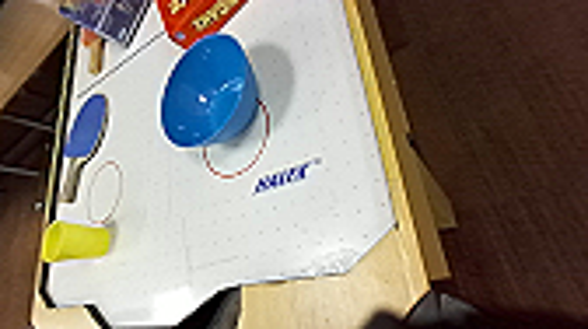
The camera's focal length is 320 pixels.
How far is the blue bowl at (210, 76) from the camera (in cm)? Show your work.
True span ≈ 14.1 cm
Edges: (210, 36), (210, 141)
Span in pixels = 141 - 36 = 105 px
Depth = focal length * true span / span in pixels = 320 * 14.1 / 105 = 43.0 cm
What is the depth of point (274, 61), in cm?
41.6
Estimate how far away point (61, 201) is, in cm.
70.3
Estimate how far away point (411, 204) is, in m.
0.302
